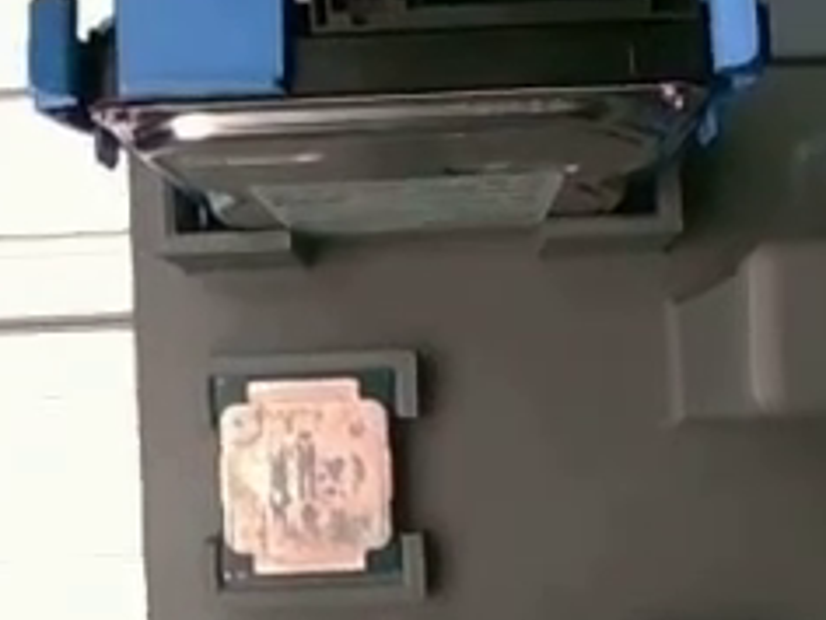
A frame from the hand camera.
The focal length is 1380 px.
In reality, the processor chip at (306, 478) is 4.2 cm wide.
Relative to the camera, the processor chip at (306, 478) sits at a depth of 35.0 cm.
